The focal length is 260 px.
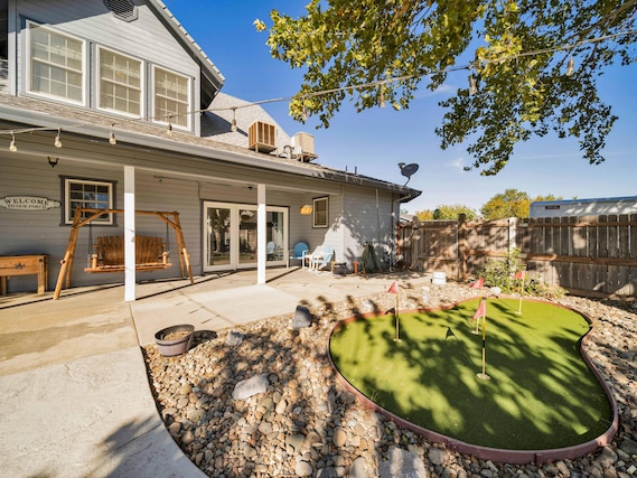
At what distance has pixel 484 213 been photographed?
40098 millimetres

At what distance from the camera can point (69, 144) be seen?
14.8 feet

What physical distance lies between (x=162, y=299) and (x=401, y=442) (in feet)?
15.5

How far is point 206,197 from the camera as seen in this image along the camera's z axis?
7.73 metres

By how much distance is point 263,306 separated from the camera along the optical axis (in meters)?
4.57

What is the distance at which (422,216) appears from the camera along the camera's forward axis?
1645 inches

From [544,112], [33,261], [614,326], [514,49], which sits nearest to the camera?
[514,49]

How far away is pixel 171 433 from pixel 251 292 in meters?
3.57

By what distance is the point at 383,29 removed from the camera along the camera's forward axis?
382cm

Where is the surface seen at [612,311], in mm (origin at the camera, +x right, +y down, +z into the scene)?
(5167, 1272, 4278)

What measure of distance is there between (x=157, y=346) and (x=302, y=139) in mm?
7870

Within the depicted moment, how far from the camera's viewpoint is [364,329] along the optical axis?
381 cm

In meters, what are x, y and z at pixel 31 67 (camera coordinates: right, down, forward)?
(-5.67, -3.42, 5.55)

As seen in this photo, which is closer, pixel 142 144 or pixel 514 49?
pixel 514 49

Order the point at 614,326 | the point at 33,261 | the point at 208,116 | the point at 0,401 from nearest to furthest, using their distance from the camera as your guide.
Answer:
1. the point at 0,401
2. the point at 614,326
3. the point at 33,261
4. the point at 208,116

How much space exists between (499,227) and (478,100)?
3.32 metres

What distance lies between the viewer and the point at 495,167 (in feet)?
22.0

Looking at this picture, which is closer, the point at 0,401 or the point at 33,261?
the point at 0,401

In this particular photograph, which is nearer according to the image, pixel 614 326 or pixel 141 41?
pixel 614 326

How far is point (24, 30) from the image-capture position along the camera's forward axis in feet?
17.9

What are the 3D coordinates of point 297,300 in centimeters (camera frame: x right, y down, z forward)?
(-37, 114, 487)

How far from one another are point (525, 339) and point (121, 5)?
10539mm

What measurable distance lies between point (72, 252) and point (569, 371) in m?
7.92
